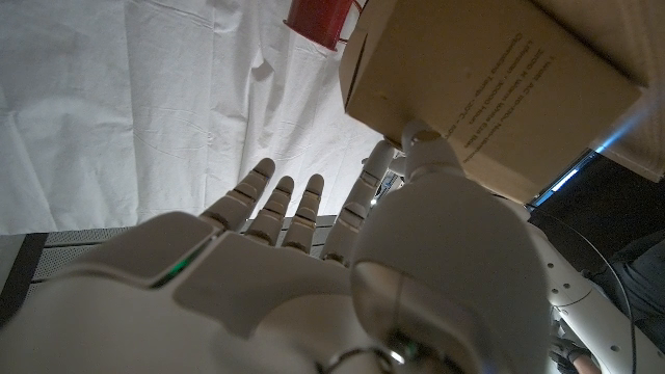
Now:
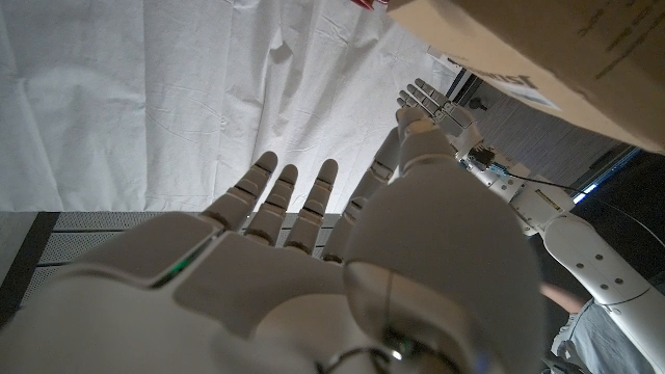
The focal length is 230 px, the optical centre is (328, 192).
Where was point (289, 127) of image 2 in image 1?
[274, 138]
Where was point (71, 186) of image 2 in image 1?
[63, 207]
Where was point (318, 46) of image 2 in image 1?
[298, 61]
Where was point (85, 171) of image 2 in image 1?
[77, 193]
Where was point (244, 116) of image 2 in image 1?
[230, 131]
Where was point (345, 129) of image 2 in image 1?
[329, 136]
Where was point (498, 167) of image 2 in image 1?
hidden
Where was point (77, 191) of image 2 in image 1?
[70, 212]
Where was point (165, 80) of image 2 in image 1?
[151, 103]
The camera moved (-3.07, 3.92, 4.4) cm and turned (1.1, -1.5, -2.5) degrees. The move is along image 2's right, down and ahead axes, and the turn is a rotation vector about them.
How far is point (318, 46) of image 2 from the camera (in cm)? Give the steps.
Match in image 1: (298, 61)
Lens distortion: small, but non-square pixels can throw off triangulation
Estimated depth ~ 73.3 cm
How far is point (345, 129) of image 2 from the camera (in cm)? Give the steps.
Match in image 1: (329, 136)
Lens distortion: small
Corrected for the turn = (329, 136) rotated by (-1.1, 1.5, 2.5) degrees = (337, 141)
Shift in y = 141 - 129 = 12 px
Pixels from centre = 141 - 192 = -51 px
Depth = (focal length * move down - pixels from centre * move ahead) / shift = (230 * 3.92 - (-51) * 4.4) / 12 = (901.6 - (-224.4)) / 12 = 1126 / 12 = 93.8 cm
